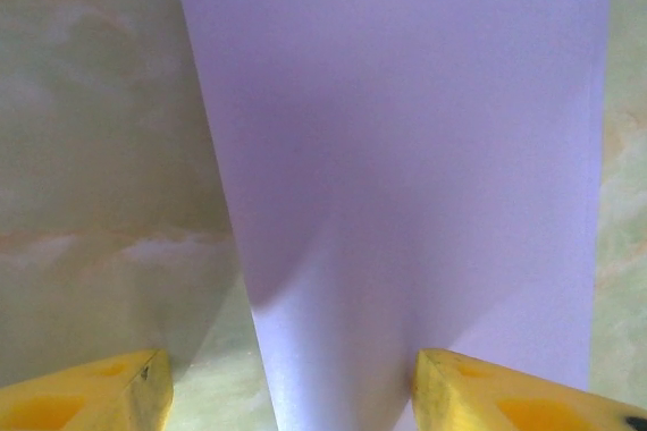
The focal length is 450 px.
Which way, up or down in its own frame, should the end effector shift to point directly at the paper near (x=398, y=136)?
Move up.
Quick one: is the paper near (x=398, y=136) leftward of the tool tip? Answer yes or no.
no
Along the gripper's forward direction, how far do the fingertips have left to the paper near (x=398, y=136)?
1.6 cm more.
